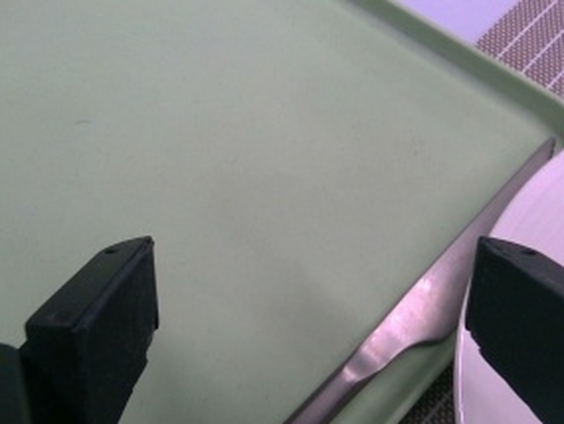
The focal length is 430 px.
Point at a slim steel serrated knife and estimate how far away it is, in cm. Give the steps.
Pixel: (420, 321)
Edges: (397, 306), (434, 341)
Span in pixels = sqrt((434 - 397)**2 + (341 - 306)**2) = 51 px
Physical span ~ 1.8 cm
Depth = focal length * physical span / span in pixels = 430 * 1.8 / 51 = 15.2 cm
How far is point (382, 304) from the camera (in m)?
0.167
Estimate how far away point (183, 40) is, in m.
0.221
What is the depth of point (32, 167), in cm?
20.7
